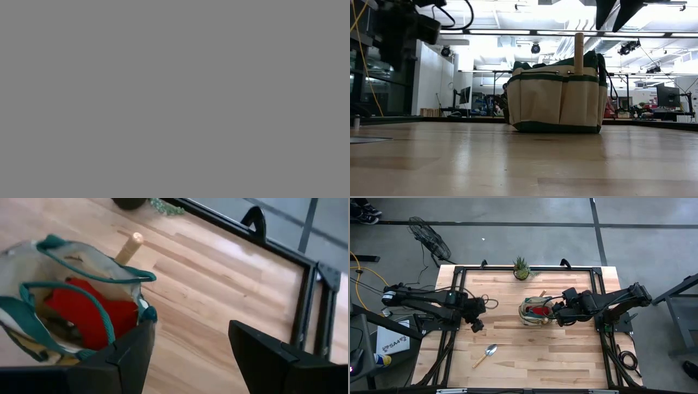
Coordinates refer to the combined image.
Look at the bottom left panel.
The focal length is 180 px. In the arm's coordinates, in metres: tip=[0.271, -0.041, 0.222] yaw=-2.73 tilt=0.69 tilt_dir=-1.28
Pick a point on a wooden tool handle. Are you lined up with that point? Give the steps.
Wooden tool handle: at (129, 247)
Spot straight below the gripper: (170, 346)
Error right in the image ≈ -0.062 m
Error up in the image ≈ 0.107 m
Image right, in the arm's axes = (cos(yaw), sin(yaw)) = (cos(-2.73), sin(-2.73)) = (-0.916, -0.400)
Image up, in the arm's axes = (-sin(yaw), cos(yaw)) = (0.400, -0.916)
Move = error right × image right + error up × image up = -0.062 × (-0.916, -0.400) + 0.107 × (0.400, -0.916) = (0.100, -0.073) m
New position = tip + move = (0.271, -0.041) + (0.100, -0.073) = (0.371, -0.114) m
Length of the move = √(0.100² + (-0.073)²) = 0.124 m
Lined up (within 0.02 m)? 0.124 ≥ 0.02, so no
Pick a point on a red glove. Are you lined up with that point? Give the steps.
Red glove: at (88, 314)
Spot straight below the gripper: (170, 346)
Error right in the image ≈ -0.129 m
Error up in the image ≈ 0.039 m
Image right, in the arm's axes = (cos(yaw), sin(yaw)) = (cos(-2.73), sin(-2.73)) = (-0.916, -0.400)
Image up, in the arm's axes = (-sin(yaw), cos(yaw)) = (0.400, -0.916)
Move = error right × image right + error up × image up = -0.129 × (-0.916, -0.400) + 0.039 × (0.400, -0.916) = (0.134, 0.016) m
New position = tip + move = (0.271, -0.041) + (0.134, 0.016) = (0.405, -0.025) m
Length of the move = √(0.134² + 0.016²) = 0.135 m
Lined up (within 0.02 m)? 0.135 ≥ 0.02, so no
